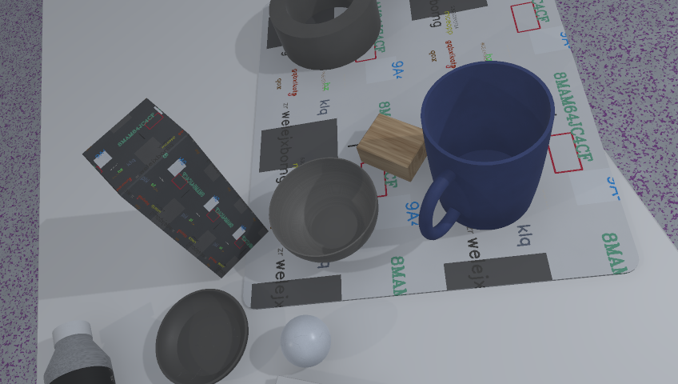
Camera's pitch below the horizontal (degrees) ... 58°
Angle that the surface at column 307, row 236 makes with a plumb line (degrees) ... 54°
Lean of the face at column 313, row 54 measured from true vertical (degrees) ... 0°
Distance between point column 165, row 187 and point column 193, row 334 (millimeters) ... 154 mm
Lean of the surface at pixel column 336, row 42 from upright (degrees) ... 0°
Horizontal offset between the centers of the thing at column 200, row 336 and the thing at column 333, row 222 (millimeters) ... 145 mm
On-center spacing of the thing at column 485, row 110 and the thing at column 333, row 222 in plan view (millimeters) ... 136 mm
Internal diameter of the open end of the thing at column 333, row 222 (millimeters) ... 90 mm
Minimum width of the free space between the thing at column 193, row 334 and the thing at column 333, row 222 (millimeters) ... 62 mm
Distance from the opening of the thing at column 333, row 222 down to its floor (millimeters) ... 43 mm
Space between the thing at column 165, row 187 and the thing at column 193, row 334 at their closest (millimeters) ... 14 mm
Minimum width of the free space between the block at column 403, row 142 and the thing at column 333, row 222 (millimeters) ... 26 mm
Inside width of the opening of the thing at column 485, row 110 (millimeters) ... 84 mm
